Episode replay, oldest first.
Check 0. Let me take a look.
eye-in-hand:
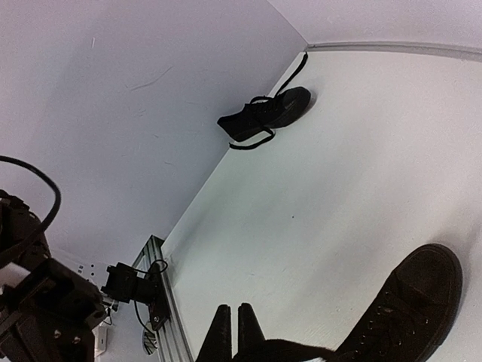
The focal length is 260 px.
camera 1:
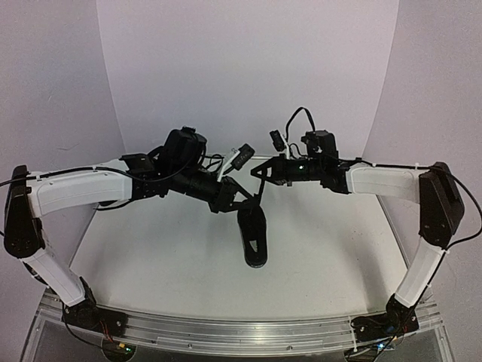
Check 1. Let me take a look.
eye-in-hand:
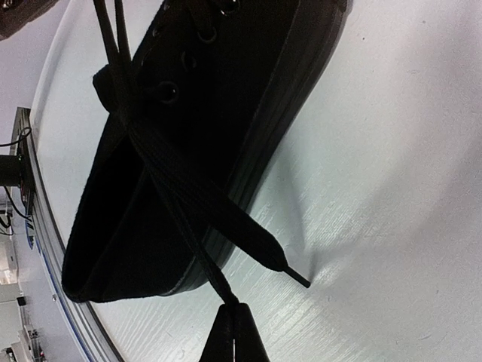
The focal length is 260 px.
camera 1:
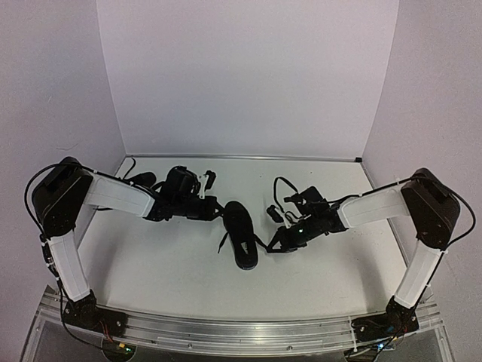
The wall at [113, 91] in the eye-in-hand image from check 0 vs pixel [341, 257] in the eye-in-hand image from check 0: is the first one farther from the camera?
yes
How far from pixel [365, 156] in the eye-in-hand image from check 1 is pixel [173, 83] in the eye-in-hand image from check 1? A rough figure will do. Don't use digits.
eighty-two millimetres
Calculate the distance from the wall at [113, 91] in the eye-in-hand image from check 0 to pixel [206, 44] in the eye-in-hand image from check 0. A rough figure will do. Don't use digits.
two hundred fifty-nine millimetres
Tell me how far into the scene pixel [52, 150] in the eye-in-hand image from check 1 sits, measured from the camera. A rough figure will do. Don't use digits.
three hundred twenty-eight millimetres
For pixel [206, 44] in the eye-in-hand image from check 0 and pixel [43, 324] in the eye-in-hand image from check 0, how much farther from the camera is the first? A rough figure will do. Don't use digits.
four hundred eighty-four millimetres
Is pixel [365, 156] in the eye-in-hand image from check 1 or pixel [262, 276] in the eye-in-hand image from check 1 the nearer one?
pixel [365, 156] in the eye-in-hand image from check 1
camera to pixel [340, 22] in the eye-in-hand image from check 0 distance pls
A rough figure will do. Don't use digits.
four hundred ninety-five millimetres
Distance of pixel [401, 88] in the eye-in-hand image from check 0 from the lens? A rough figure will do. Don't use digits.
three hundred fifty millimetres
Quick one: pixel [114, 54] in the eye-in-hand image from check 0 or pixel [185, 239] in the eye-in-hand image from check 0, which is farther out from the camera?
pixel [185, 239] in the eye-in-hand image from check 0
